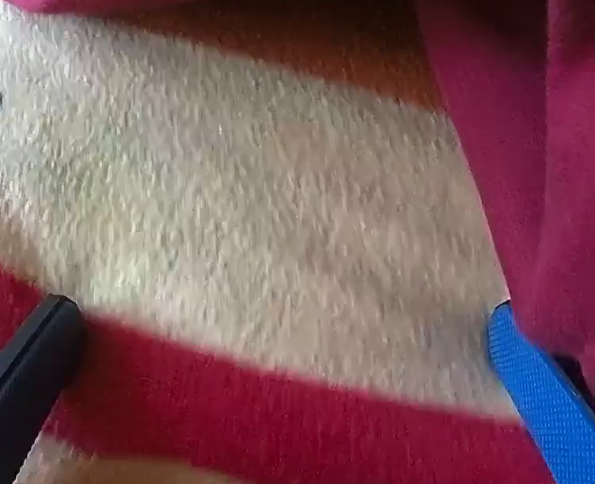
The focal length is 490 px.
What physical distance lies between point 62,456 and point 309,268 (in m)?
0.070

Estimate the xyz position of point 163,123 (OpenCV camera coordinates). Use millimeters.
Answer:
(-35, -30, 119)

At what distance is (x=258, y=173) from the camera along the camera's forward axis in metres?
0.117

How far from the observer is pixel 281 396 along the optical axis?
0.332 feet

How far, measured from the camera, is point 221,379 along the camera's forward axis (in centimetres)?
10.2

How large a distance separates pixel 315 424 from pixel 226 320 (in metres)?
0.030

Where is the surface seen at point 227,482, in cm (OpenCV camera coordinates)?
(-1.4, 5.1, 9.3)

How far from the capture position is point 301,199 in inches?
4.55

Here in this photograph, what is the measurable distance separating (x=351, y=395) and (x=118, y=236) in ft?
0.212

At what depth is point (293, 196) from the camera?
4.56 inches

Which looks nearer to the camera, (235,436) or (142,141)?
(235,436)

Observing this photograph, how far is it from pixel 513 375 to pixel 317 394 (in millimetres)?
43

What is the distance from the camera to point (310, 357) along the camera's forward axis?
0.104 metres

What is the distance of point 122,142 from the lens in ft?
0.384

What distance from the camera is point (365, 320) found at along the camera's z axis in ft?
0.355

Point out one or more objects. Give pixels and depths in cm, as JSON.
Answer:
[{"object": "fleece blanket", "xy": [214, 169], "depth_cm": 11.7}]
